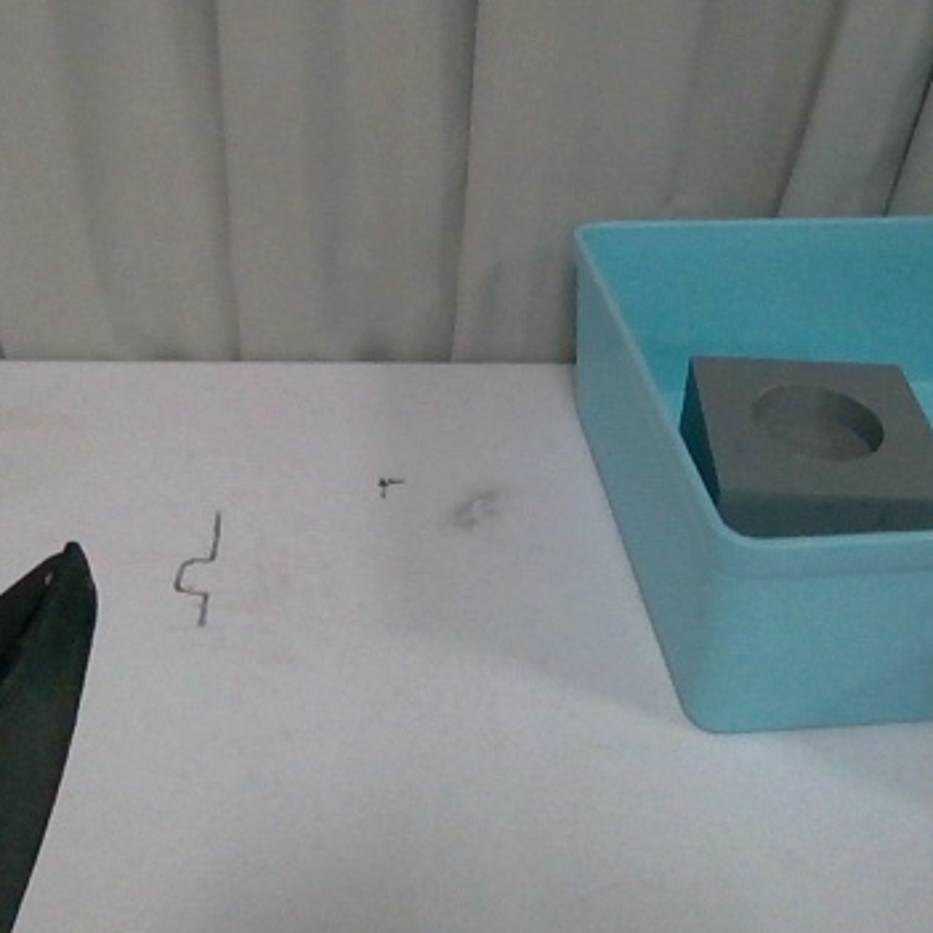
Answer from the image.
Is the box at pixel (742,610) to the gripper's left or to its right? Answer: right
by how far is the box at pixel (742,610) above or below the gripper axis in the wrist cam image Answer: down 183 millimeters
how far in front of the tool tip is the box at pixel (742,610), along the approach Answer: about 180 millimeters
